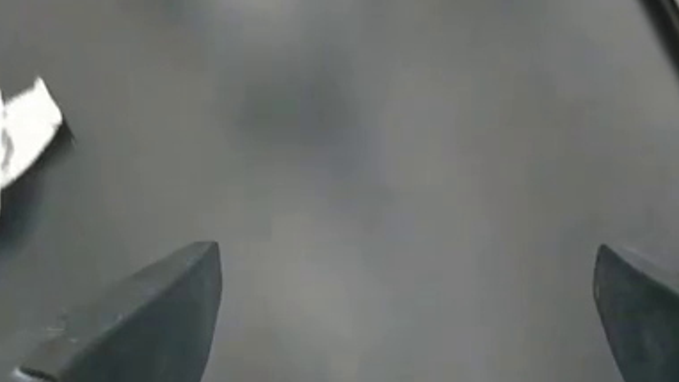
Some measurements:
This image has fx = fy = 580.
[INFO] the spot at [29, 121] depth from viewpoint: 333 mm
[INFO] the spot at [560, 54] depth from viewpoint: 396 mm
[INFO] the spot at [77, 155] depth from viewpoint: 346 mm
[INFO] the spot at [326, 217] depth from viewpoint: 341 mm
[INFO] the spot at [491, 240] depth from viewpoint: 341 mm
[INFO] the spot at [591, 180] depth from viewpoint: 360 mm
